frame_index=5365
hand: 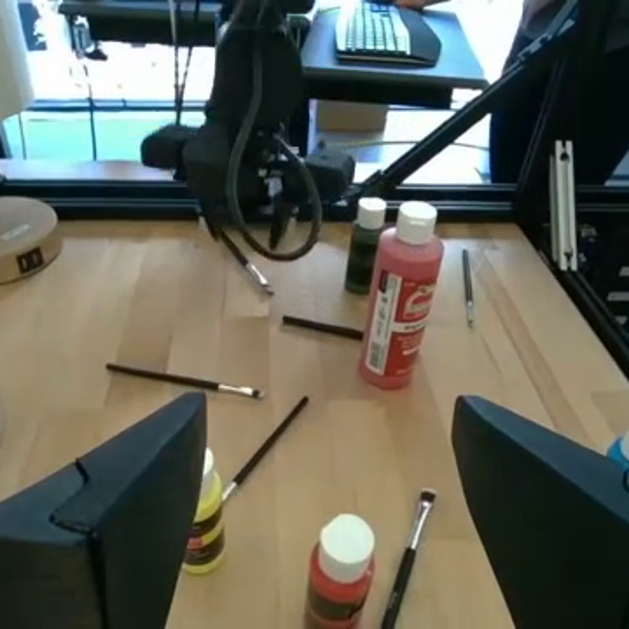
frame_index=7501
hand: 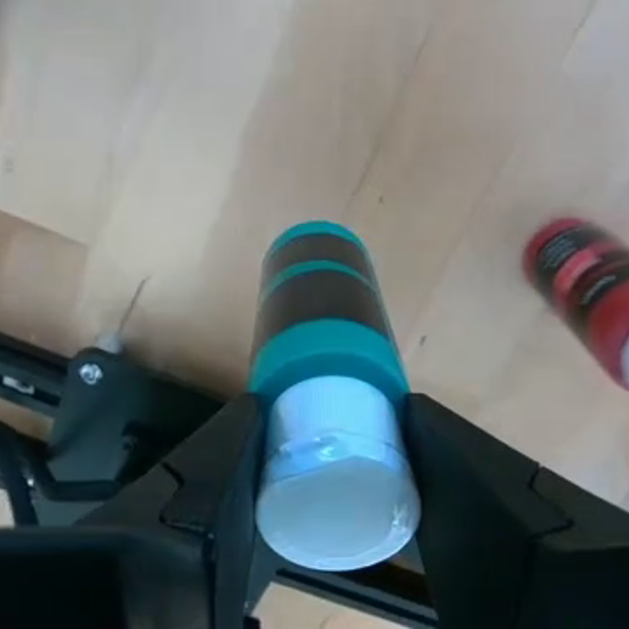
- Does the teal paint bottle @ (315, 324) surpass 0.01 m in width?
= yes
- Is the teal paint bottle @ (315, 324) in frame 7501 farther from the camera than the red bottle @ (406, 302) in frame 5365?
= no
